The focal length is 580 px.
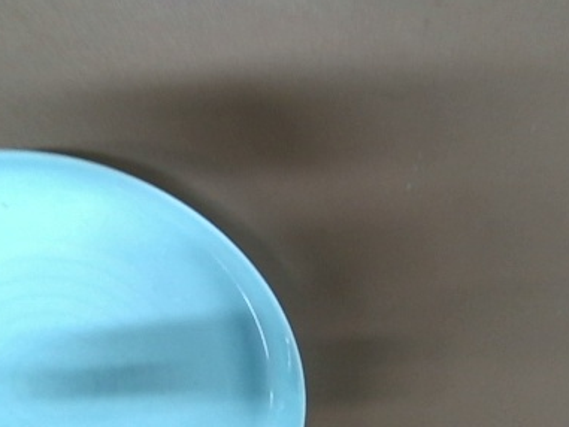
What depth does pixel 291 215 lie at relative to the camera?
194 millimetres

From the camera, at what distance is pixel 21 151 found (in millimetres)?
180

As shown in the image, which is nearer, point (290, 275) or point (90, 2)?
point (90, 2)

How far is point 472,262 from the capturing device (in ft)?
0.67

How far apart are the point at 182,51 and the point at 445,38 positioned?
0.261ft

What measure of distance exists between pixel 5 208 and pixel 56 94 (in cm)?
4.3

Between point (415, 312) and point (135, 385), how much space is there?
10.7cm

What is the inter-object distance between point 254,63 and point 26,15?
6.9cm

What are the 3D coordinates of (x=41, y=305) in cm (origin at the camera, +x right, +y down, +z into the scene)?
(-8.7, 3.3, 19.9)

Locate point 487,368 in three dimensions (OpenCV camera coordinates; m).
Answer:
(0.075, 0.058, 0.217)

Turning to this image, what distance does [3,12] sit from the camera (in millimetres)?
168

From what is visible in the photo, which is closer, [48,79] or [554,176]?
[48,79]

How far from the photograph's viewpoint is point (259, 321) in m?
0.21

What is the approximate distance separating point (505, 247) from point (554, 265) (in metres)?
0.02

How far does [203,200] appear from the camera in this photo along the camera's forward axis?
0.19 meters

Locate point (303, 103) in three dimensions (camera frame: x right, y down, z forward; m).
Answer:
(0.006, -0.034, 0.183)

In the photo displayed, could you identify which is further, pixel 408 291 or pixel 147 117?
pixel 408 291

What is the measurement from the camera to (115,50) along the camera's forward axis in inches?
6.85

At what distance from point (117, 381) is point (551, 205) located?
0.17 meters

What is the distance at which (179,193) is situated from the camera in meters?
0.19

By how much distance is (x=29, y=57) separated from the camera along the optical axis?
173 millimetres
